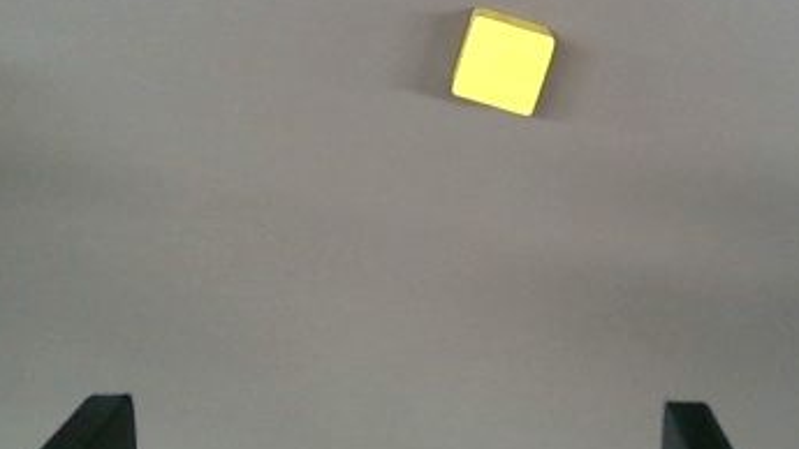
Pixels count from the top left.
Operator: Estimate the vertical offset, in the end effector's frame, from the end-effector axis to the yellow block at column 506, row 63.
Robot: 3.8cm up
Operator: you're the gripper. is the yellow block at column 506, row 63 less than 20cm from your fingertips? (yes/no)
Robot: No
